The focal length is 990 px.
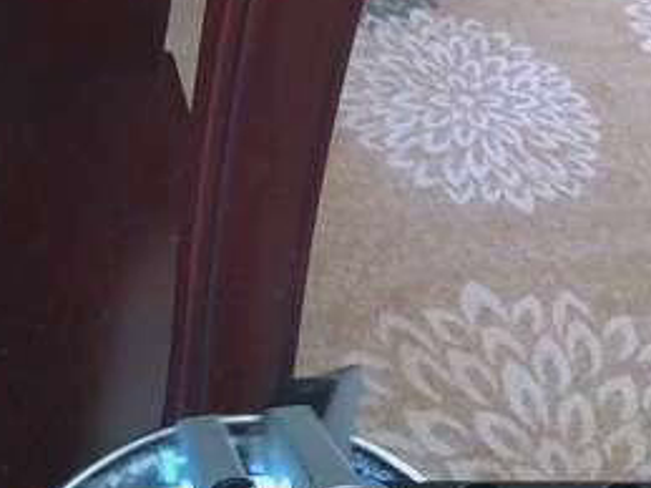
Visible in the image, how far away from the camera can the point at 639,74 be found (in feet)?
4.037

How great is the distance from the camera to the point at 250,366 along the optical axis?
2.006 feet

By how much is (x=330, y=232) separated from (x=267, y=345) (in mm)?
333

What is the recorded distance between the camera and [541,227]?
0.990 m

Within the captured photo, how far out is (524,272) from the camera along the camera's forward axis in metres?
0.940

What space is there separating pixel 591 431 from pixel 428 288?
193 mm

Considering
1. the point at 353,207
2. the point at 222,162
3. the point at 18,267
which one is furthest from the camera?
the point at 353,207

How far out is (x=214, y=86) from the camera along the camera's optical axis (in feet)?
1.580

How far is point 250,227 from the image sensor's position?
1.763 ft

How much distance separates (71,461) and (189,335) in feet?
0.445

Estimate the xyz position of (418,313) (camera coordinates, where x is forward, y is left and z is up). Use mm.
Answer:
(881, -84, -61)

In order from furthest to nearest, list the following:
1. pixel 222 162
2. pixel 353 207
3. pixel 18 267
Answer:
1. pixel 353 207
2. pixel 18 267
3. pixel 222 162

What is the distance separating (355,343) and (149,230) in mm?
194

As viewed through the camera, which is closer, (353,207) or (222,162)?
(222,162)

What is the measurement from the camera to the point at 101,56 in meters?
0.871

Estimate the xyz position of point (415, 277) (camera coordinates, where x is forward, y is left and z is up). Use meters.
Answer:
(0.906, -0.085, -0.030)

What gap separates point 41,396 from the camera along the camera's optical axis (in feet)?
2.221

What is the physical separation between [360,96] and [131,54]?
10.73 inches

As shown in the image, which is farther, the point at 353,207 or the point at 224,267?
the point at 353,207

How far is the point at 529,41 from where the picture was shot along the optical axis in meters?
1.217

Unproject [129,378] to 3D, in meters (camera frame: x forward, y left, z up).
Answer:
(0.699, 0.129, -0.089)

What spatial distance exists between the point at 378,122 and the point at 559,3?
414mm
